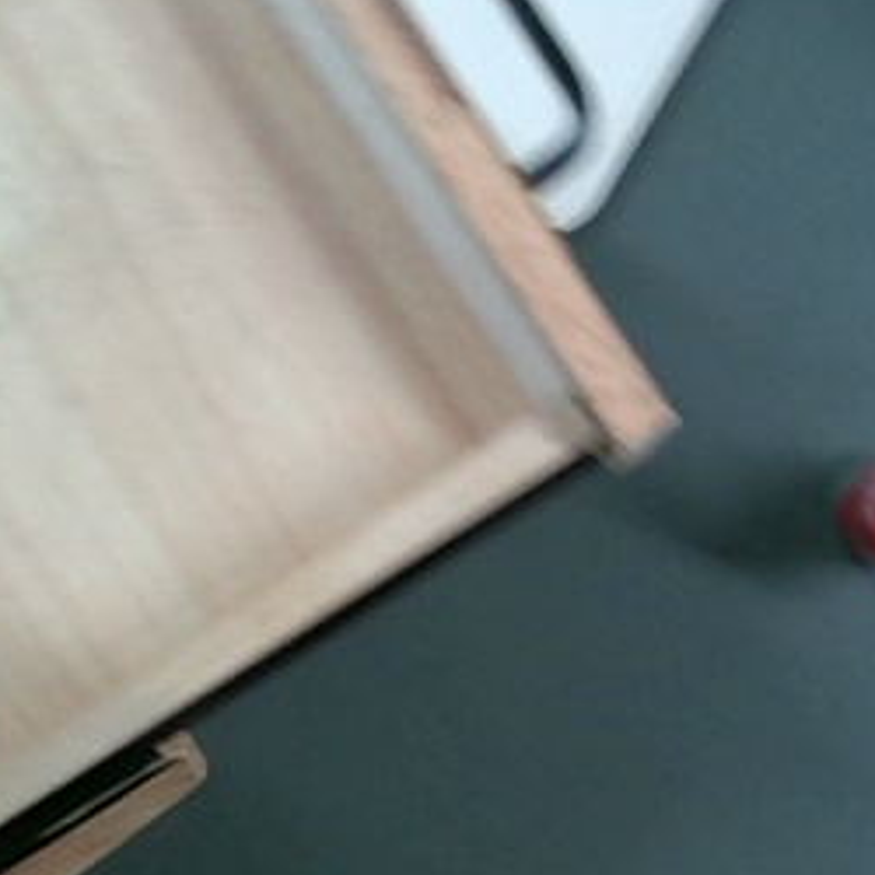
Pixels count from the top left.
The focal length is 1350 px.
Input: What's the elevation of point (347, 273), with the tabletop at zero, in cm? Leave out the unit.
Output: 21
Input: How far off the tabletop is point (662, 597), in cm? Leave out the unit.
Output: 0
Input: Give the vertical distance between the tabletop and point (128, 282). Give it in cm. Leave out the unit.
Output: 21
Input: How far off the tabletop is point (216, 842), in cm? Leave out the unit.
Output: 0
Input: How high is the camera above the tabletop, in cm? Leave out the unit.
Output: 64
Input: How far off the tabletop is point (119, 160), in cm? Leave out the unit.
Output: 21
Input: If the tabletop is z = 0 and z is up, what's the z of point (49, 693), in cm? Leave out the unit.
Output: 22
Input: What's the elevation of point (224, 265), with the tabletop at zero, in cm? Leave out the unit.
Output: 21
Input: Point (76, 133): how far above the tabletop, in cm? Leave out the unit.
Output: 21
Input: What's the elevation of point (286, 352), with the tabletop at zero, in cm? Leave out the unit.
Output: 21
